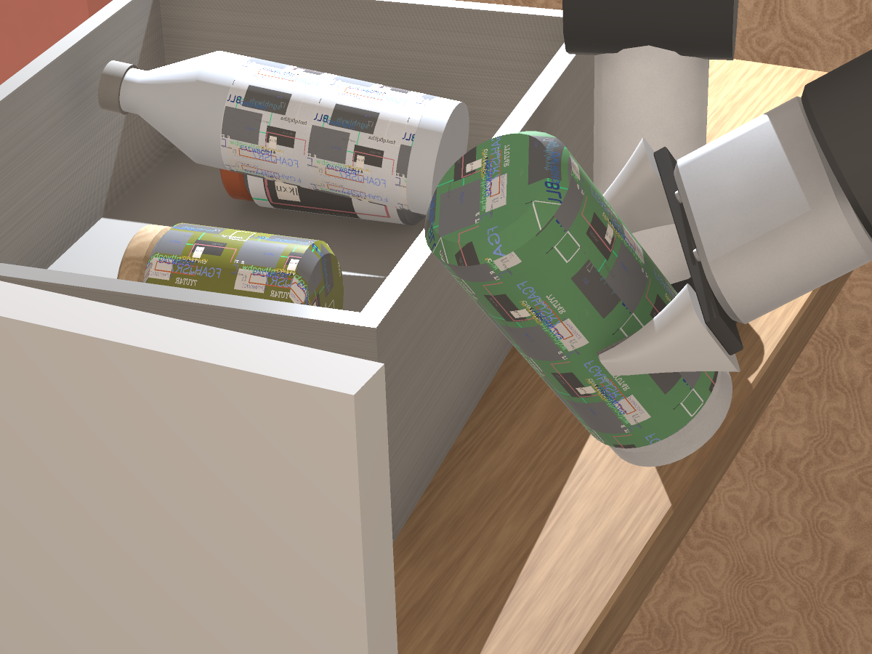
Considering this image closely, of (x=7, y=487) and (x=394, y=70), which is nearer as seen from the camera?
(x=7, y=487)

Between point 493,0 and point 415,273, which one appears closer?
point 415,273

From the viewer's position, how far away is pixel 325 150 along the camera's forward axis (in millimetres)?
1157

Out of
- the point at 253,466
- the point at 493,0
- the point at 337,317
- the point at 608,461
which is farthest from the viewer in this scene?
the point at 493,0

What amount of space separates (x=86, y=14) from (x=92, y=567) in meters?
1.837

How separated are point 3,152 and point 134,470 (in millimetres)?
529

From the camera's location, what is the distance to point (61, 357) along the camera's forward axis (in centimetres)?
65.3

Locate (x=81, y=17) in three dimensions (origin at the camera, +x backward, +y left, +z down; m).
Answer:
(-2.454, 0.421, -0.367)

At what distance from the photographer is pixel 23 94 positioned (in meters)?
1.164

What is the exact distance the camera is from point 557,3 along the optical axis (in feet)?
5.584

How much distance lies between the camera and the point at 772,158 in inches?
30.67

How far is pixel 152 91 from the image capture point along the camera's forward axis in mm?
1194

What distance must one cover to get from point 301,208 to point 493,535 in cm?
35.0

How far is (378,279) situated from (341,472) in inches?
22.64

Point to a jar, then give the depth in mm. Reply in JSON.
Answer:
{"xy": [569, 291], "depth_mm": 762}

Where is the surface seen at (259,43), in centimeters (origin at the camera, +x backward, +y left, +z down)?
(-130.4, 11.1, -17.9)

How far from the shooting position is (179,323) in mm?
649

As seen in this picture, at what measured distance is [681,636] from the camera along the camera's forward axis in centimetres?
194.9
